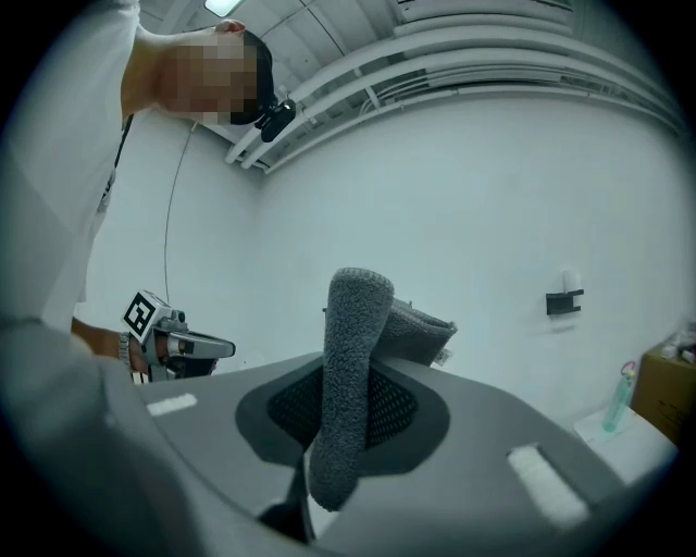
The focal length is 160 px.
**Question:** What's the distance from my viewpoint to the surface at 197,268? Tell me briefly.
**Answer:** Estimated at 113.1 centimeters.

**Question:** Find the distance between the surface at 264,265 and the camera. Answer in a sentence.
**Answer:** It's 144.8 centimeters away.

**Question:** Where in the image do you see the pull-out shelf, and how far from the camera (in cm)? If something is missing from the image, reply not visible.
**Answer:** not visible

**Question:** Where in the image do you see a grey cloth, and how far from the camera (in cm)? If something is missing from the image, reply not visible.
**Answer:** 350,359, 8.4 centimeters

